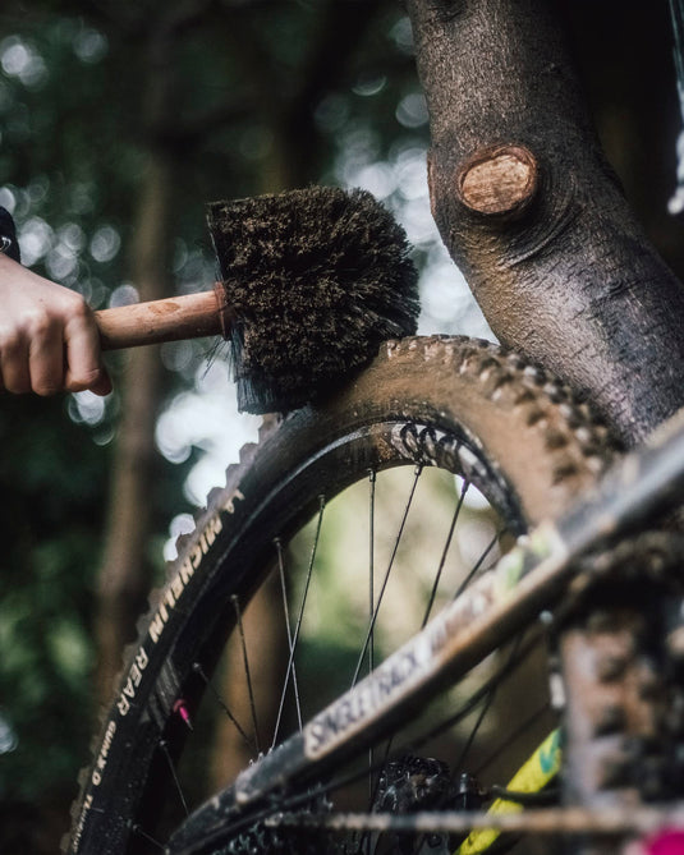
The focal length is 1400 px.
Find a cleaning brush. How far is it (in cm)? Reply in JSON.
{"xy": [290, 294], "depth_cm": 109.3}
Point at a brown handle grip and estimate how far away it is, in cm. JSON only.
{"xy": [160, 321], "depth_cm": 111.7}
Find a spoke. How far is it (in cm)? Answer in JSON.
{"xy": [371, 600], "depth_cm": 113.1}
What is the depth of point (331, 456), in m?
1.14
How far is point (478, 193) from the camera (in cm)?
108.5
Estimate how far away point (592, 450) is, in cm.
87.9
